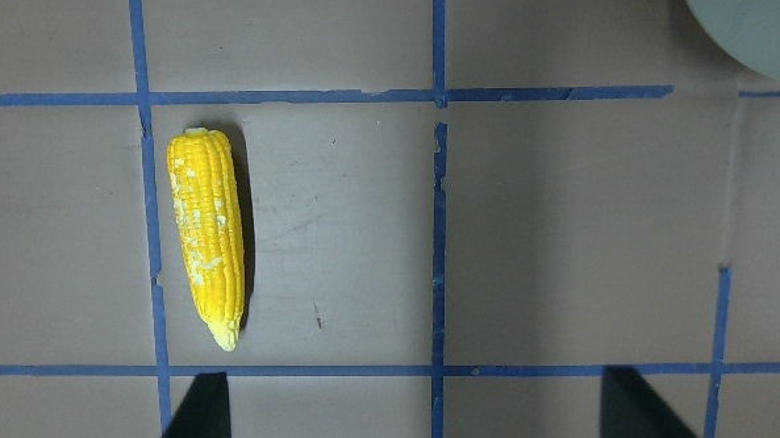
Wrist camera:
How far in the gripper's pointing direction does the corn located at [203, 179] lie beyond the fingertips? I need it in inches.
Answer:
12 inches
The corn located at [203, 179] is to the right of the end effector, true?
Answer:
No
